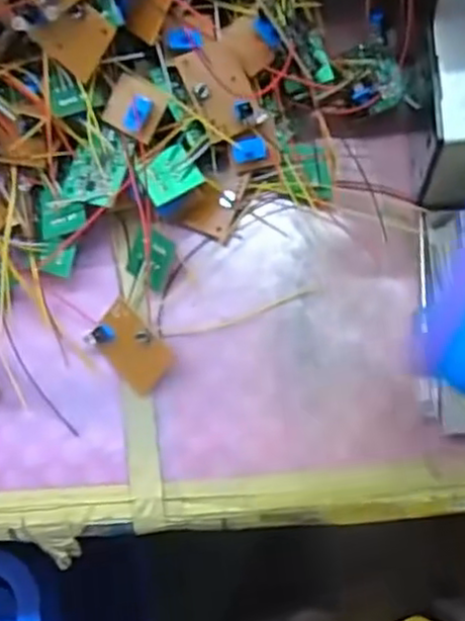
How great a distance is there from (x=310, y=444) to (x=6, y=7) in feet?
0.878

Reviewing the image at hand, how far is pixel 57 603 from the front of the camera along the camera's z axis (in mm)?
513

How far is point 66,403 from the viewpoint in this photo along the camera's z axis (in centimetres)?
36.7

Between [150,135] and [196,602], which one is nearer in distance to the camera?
[150,135]

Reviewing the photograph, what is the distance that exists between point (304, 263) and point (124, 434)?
12.9cm

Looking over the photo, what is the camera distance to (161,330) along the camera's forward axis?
360mm

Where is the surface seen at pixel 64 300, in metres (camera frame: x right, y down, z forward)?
(-0.088, -0.004, 0.369)

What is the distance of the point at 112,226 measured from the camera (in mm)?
380

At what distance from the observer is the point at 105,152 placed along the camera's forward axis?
35.3cm

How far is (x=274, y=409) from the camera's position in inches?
13.83

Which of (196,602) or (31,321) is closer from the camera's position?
(31,321)

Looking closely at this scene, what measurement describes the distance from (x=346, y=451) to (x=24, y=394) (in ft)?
0.555

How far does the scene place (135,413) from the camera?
359 mm

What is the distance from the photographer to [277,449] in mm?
349

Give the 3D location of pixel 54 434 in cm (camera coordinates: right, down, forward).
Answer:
(-9.4, 6.6, 36.7)

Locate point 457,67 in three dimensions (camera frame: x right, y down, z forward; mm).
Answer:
(94, -101, 302)

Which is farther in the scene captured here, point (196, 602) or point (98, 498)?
point (196, 602)

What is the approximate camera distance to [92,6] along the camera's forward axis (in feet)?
1.098

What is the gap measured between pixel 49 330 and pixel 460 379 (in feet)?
0.703

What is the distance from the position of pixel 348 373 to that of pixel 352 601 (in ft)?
0.764

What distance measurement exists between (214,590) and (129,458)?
26.1 centimetres
